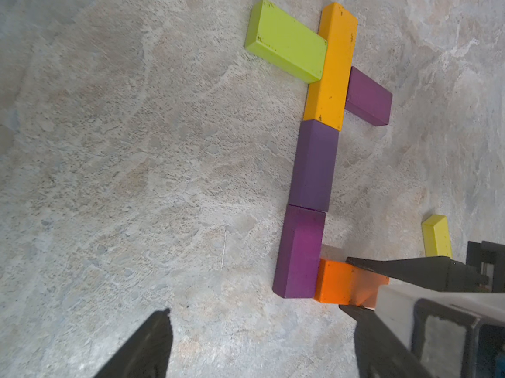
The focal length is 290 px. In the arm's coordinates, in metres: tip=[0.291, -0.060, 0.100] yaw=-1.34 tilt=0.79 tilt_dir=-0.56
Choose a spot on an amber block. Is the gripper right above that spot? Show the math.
Amber block: pixel (331, 67)
Spot straight below the gripper: (176, 258)
Gap right in the image: about 0.111 m
Gap up in the image: about 0.120 m
Image right, in the arm's axes = (cos(yaw), sin(yaw)) = (cos(-1.34), sin(-1.34)) = (0.229, -0.973)
Image up, in the arm's axes = (-sin(yaw), cos(yaw)) = (0.973, 0.229)
Move = gap right * image right + gap up * image up = 0.111 * (0.229, -0.973) + 0.120 * (0.973, 0.229) = (0.142, -0.081) m
Target = tip + move = (0.291, -0.060) + (0.142, -0.081) = (0.433, -0.141) m
Length of the move = sqrt(0.142^2 + (-0.081)^2) = 0.163 m
Lined up (within 0.02 m)? 0.163 >= 0.02, so no
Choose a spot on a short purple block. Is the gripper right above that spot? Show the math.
Short purple block: pixel (368, 96)
Spot straight below the gripper: (176, 258)
Gap right in the image: about 0.155 m
Gap up in the image: about 0.104 m
Image right, in the arm's axes = (cos(yaw), sin(yaw)) = (cos(-1.34), sin(-1.34)) = (0.229, -0.973)
Image up, in the arm's axes = (-sin(yaw), cos(yaw)) = (0.973, 0.229)
Move = gap right * image right + gap up * image up = 0.155 * (0.229, -0.973) + 0.104 * (0.973, 0.229) = (0.137, -0.127) m
Target = tip + move = (0.291, -0.060) + (0.137, -0.127) = (0.428, -0.187) m
Length of the move = sqrt(0.137^2 + (-0.127)^2) = 0.187 m
Lined up (within 0.02 m)? 0.187 >= 0.02, so no
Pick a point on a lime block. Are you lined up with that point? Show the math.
Lime block: pixel (286, 42)
Spot straight below the gripper: (176, 258)
Gap right in the image: about 0.066 m
Gap up in the image: about 0.127 m
Image right, in the arm's axes = (cos(yaw), sin(yaw)) = (cos(-1.34), sin(-1.34)) = (0.229, -0.973)
Image up, in the arm's axes = (-sin(yaw), cos(yaw)) = (0.973, 0.229)
Move = gap right * image right + gap up * image up = 0.066 * (0.229, -0.973) + 0.127 * (0.973, 0.229) = (0.139, -0.035) m
Target = tip + move = (0.291, -0.060) + (0.139, -0.035) = (0.430, -0.095) m
Length of the move = sqrt(0.139^2 + (-0.035)^2) = 0.143 m
Lined up (within 0.02 m)? 0.143 >= 0.02, so no
